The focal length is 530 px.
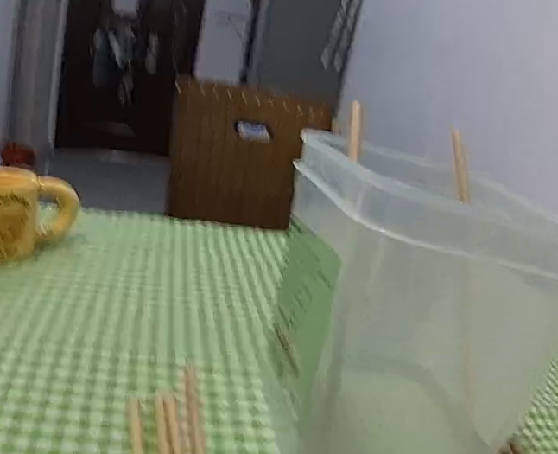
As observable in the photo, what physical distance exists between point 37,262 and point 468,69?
5.752 ft

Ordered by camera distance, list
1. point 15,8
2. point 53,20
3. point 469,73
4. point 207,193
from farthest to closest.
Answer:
point 53,20, point 15,8, point 469,73, point 207,193

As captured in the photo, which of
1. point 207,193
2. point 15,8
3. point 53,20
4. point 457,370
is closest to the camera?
point 457,370

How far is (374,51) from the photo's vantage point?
2.70m

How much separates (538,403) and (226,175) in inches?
39.26

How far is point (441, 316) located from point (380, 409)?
0.188 feet

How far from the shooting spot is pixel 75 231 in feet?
1.93

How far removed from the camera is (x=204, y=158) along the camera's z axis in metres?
1.30

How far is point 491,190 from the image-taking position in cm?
35.6

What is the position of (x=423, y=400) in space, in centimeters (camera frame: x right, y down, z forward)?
(7.5, 8.3, 25.0)

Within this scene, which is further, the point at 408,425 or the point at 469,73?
the point at 469,73

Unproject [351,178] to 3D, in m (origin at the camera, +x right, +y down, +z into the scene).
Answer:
(0.031, -0.022, 0.229)

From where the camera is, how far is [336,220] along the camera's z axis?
0.801 ft

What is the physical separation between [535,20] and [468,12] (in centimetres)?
43.1

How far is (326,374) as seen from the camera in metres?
0.25

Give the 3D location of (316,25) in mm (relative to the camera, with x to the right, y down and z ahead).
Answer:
(249, -1207, 3007)

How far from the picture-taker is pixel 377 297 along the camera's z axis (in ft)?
0.74

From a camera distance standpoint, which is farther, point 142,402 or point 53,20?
point 53,20

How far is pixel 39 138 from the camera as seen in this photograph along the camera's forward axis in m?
4.07

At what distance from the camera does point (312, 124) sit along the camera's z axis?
135.1cm

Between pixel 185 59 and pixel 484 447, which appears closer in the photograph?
pixel 484 447

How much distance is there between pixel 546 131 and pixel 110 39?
393.0cm

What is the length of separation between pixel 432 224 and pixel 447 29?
206.6 centimetres
